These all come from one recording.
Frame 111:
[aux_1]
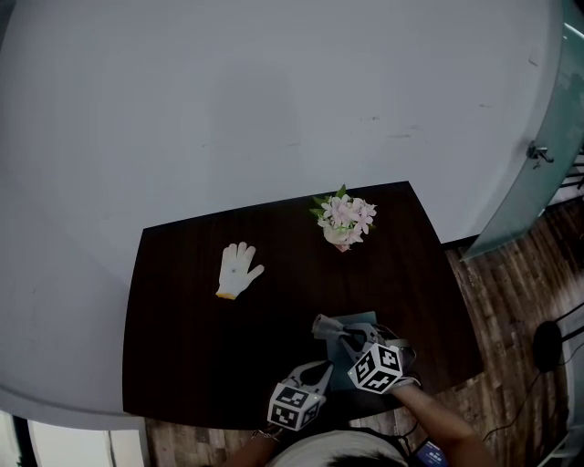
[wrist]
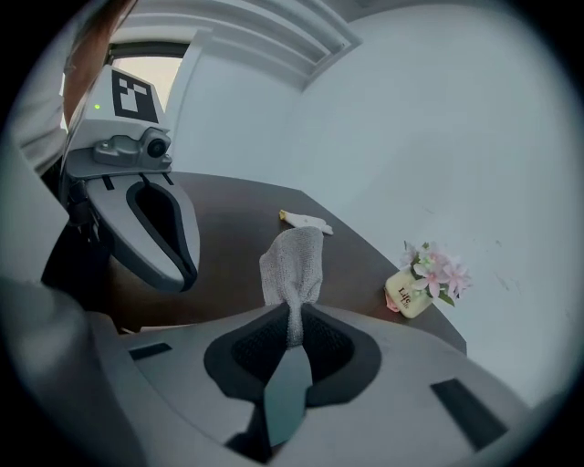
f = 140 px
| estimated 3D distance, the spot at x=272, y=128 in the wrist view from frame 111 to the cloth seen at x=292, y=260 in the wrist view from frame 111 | 54.8 inches |
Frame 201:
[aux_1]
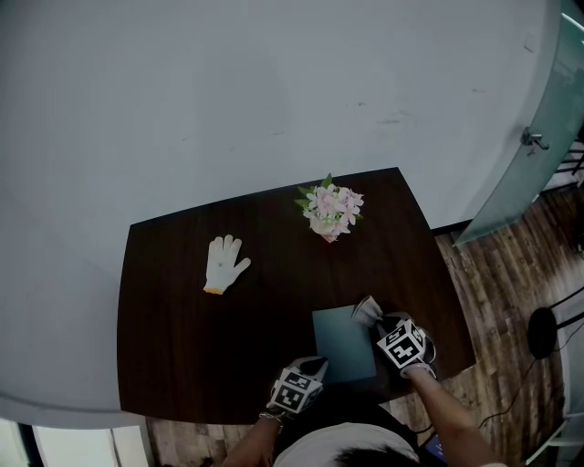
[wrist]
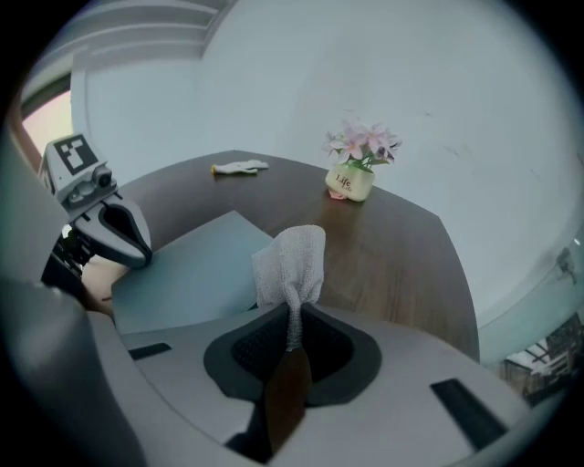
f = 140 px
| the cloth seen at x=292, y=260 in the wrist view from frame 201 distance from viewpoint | 4.9 inches |
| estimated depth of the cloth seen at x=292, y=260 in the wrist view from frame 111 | 4.9 inches |
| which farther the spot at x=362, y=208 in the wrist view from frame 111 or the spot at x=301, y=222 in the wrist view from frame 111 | The spot at x=362, y=208 in the wrist view from frame 111 |
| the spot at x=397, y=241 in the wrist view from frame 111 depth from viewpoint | 19.6 inches |
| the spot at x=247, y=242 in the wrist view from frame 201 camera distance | 7.1 inches |
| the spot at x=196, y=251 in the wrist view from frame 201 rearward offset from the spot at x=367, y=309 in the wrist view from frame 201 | 1.0 inches |
